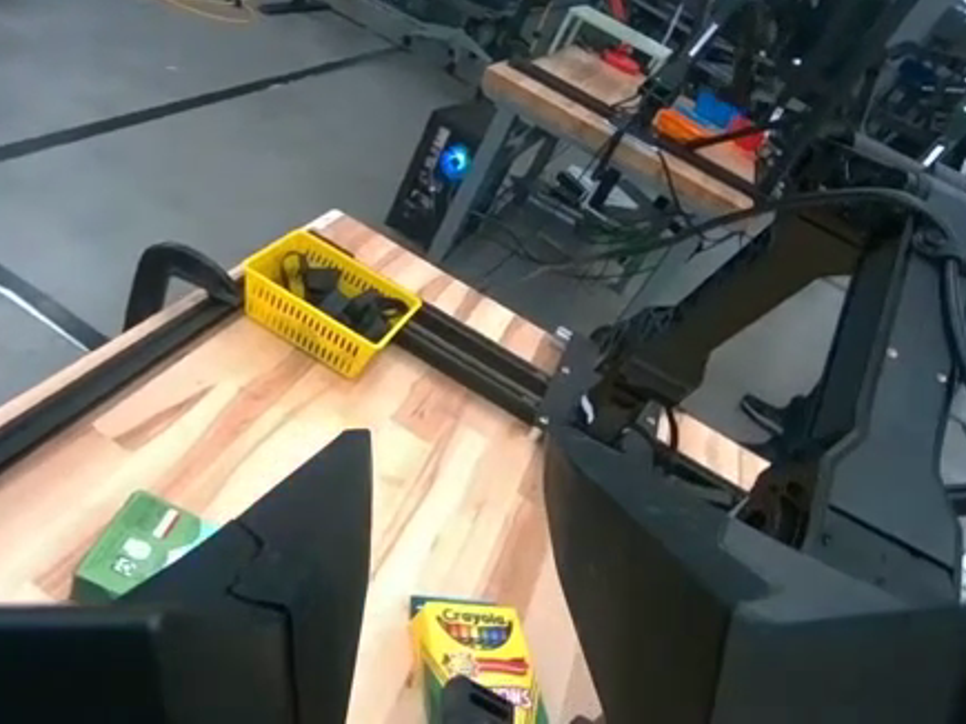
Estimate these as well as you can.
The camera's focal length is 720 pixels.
What is the two-direction offset between the gripper axis and the green box at (152, 534) (meters)?
0.167 to the left, 0.219 down
Determine if the end effector, advanced 0.67 m along its pointing direction, would still be short of the green box at (152, 534). Reply YES or NO.
NO
